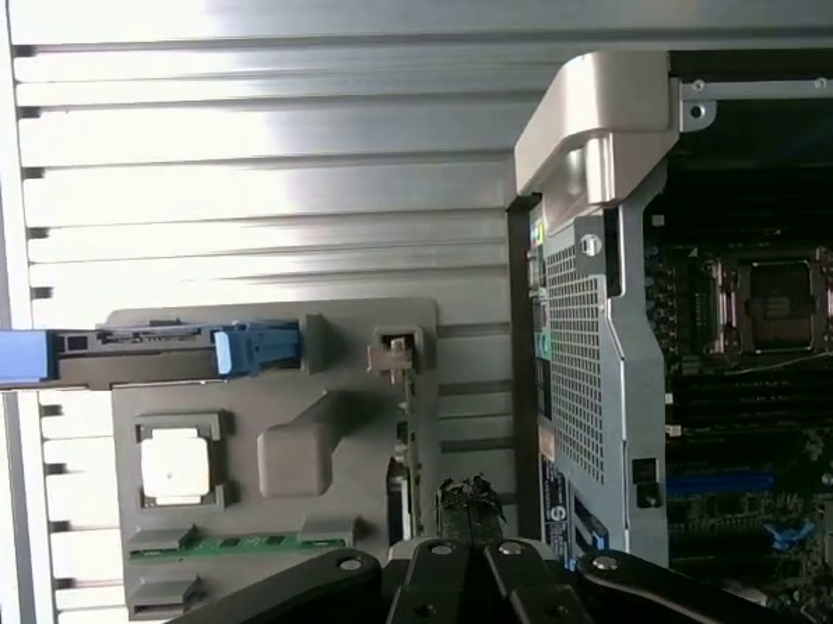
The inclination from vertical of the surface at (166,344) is 81 degrees.
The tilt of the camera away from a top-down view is 2 degrees.
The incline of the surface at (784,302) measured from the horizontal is 1 degree.
